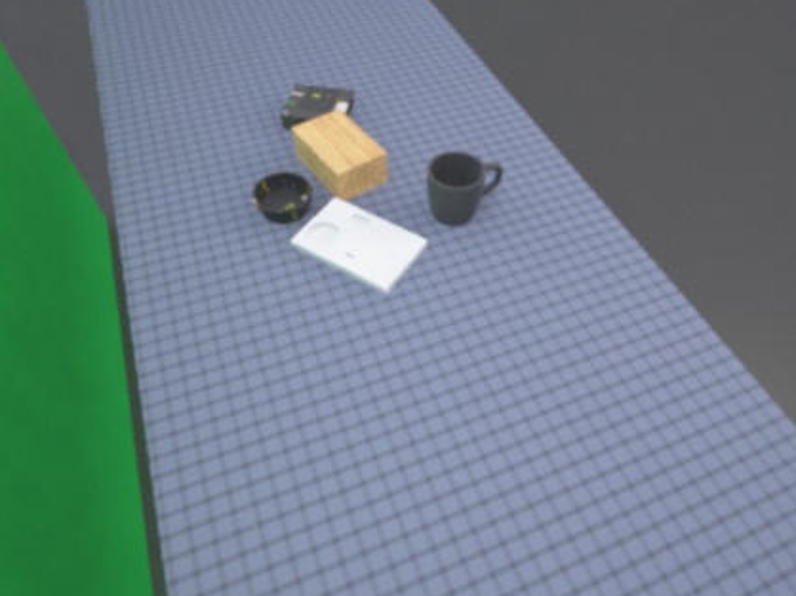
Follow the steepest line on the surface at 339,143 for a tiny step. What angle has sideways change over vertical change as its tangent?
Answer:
90°
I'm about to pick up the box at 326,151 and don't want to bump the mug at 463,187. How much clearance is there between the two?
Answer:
2.7 inches
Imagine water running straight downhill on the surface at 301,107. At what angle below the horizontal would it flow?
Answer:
1°
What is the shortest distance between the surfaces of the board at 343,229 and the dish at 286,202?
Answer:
0.6 inches
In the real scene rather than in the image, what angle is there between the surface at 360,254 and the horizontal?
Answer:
1°
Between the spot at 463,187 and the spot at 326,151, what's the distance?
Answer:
7.8 inches
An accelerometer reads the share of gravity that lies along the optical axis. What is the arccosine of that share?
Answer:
37°
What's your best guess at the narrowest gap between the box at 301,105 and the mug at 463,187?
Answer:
7.4 inches
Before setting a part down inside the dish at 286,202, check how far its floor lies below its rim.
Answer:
0.9 inches
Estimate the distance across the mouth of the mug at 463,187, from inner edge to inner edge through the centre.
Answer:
2.6 inches
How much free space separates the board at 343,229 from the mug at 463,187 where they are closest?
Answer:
1.6 inches
